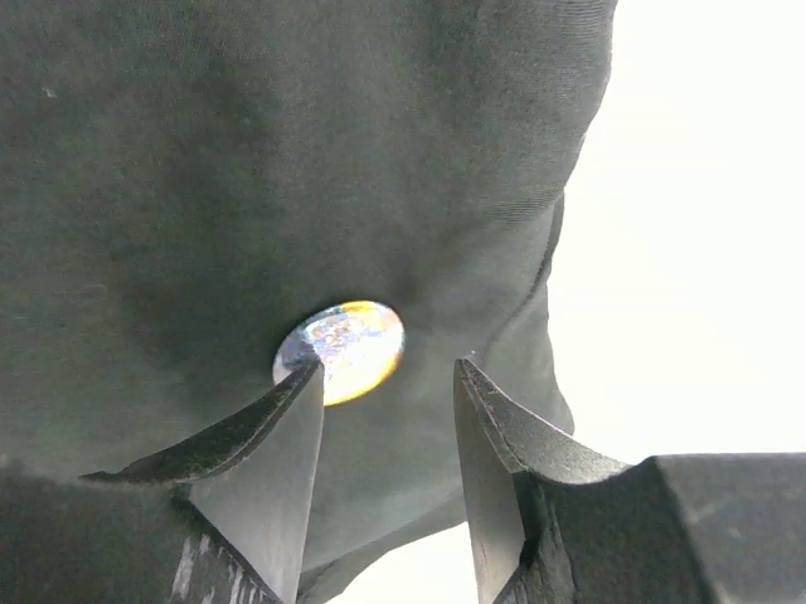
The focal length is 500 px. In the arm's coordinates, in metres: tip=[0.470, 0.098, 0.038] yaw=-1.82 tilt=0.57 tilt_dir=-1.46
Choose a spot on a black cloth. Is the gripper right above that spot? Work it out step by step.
Black cloth: at (231, 169)
Where the gripper would land: (364, 342)
Error right in the image: about -0.027 m
Error up in the image: about 0.063 m
Image right, in the arm's axes = (cos(yaw), sin(yaw)) = (cos(-1.82), sin(-1.82)) = (-0.247, -0.969)
Image up, in the arm's axes = (-sin(yaw), cos(yaw)) = (0.969, -0.247)
Move = error right * image right + error up * image up = -0.027 * (-0.247, -0.969) + 0.063 * (0.969, -0.247) = (0.068, 0.011) m
New position = tip + move = (0.470, 0.098) + (0.068, 0.011) = (0.538, 0.109) m
Distance to move = sqrt(0.068^2 + 0.011^2) = 0.069 m
Lined up (within 0.02 m)? 0.069 >= 0.02, so no
